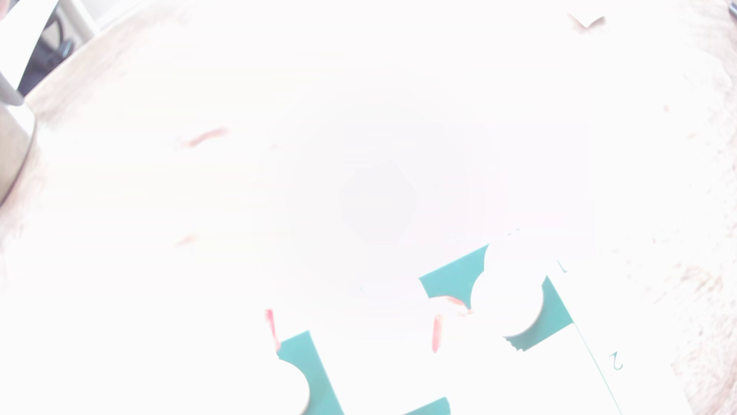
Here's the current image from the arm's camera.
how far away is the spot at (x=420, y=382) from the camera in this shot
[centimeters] 13 centimeters
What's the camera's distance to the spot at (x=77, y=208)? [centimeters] 19 centimeters
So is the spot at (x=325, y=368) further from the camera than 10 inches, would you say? nope
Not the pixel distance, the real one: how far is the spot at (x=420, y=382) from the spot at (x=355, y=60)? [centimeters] 14 centimeters
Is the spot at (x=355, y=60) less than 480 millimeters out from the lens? yep
